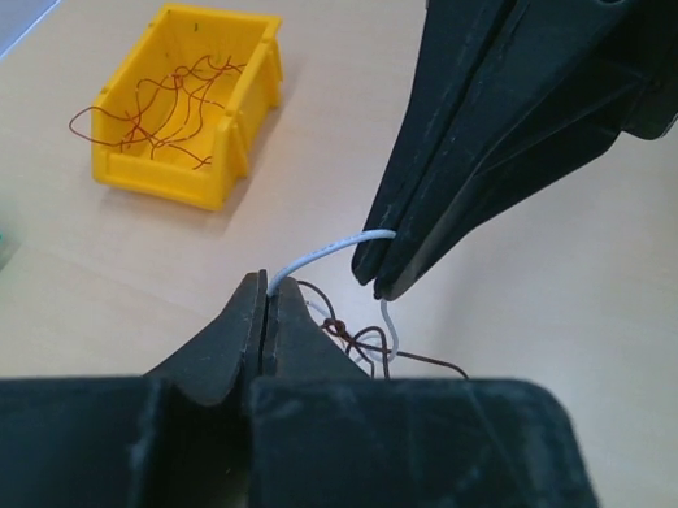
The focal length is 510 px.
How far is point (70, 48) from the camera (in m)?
0.576
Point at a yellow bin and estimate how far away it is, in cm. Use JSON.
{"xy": [179, 113], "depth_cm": 49.9}
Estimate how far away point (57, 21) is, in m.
0.607
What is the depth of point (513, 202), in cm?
13.3
